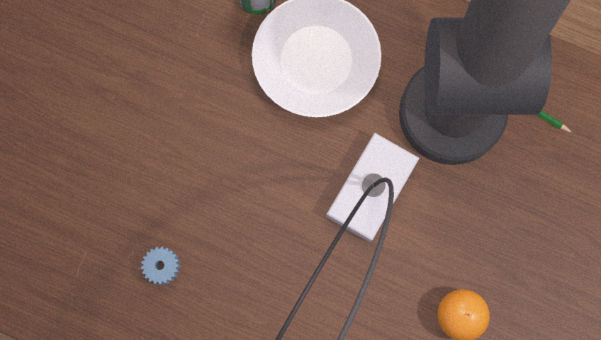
What is the distance between the camera and the spot at pixel column 309, row 56? Report lengths in centimeters. Tell me briefly. -> 106.1 cm from the camera.
depth from camera for the plate at column 316, row 56
Report lengths in centimeters. Tell me briefly. -> 106.0 cm, roughly.
What's the distance to the spot at pixel column 468, row 331 from the camera position? Report lengths in centimeters. Answer in a sentence. -> The depth is 94.0 cm.
what depth is the gear at column 154, row 263 at
Report lengths in centimeters. Tell me briefly. -> Roughly 98.8 cm.
what is distance of the spot at pixel column 307, row 83 to the camera
Report lengths in centimeters. Tell me briefly. -> 105.3 cm, roughly.
Between the gear at column 154, row 263 and the plate at column 316, row 56, what's the distance? Report lengths in centimeters. Answer in a sentence. -> They're about 35.0 cm apart.
Camera-to-spot at pixel column 400, row 204 range? Report lengths in centimeters. Tell me briefly. -> 102.4 cm, roughly.
